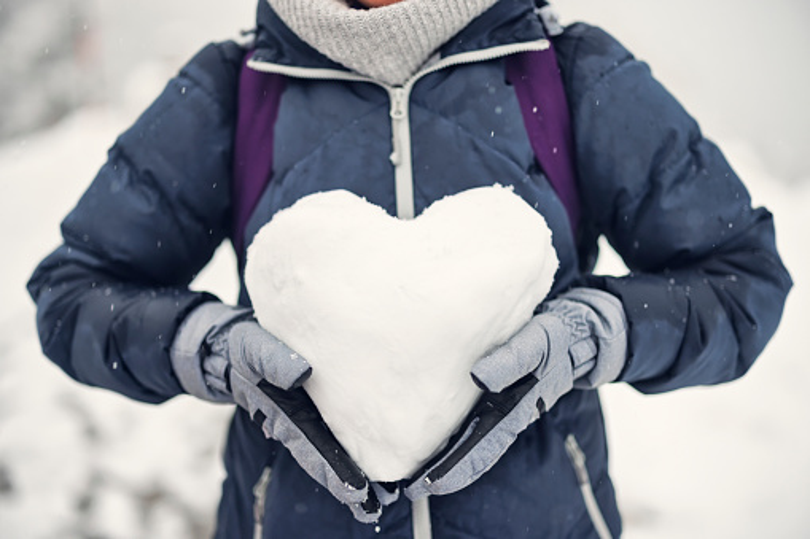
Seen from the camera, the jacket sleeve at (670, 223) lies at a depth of 102.6 centimetres.
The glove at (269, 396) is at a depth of 95.6 centimetres.
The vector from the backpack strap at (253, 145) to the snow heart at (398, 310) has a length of 24.3 centimetres.
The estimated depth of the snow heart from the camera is 89.0 centimetres.
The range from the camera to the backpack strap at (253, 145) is 103.9 centimetres.
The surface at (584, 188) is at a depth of 104.6 centimetres.
